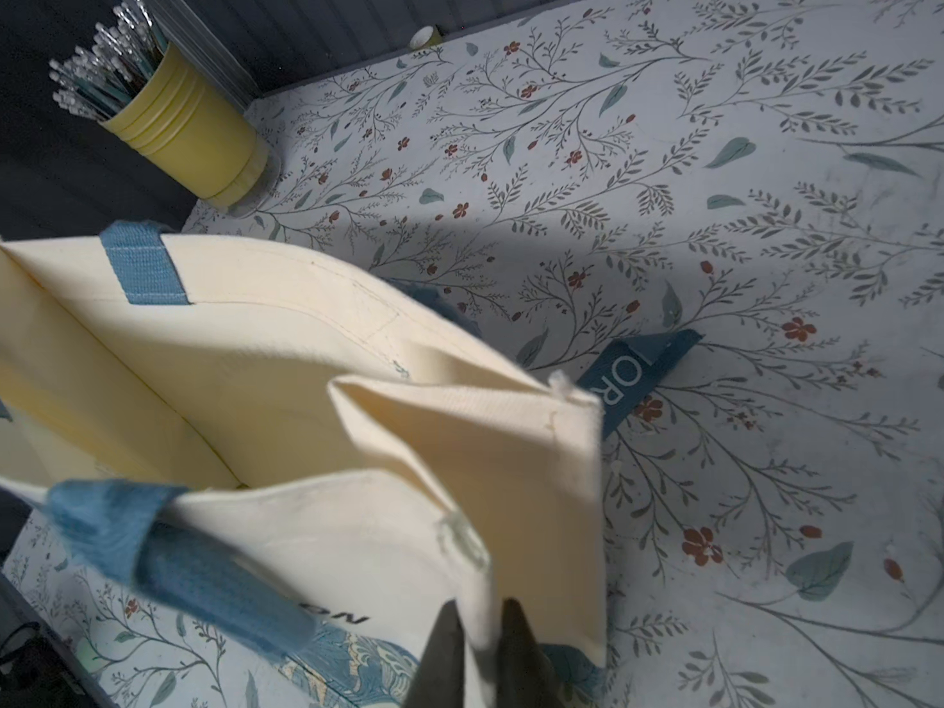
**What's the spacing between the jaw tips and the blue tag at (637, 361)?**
0.212 m

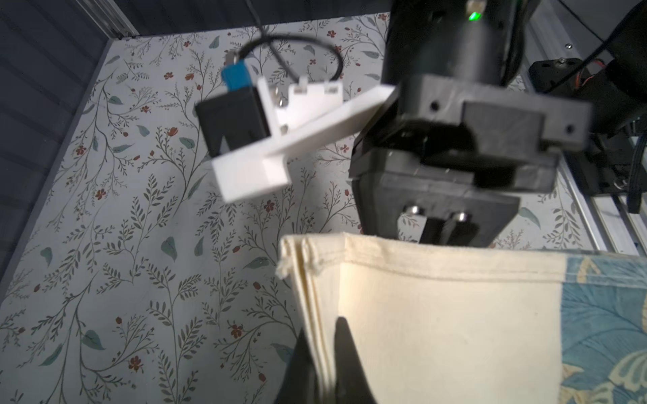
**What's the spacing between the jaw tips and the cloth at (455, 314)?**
0.066 m

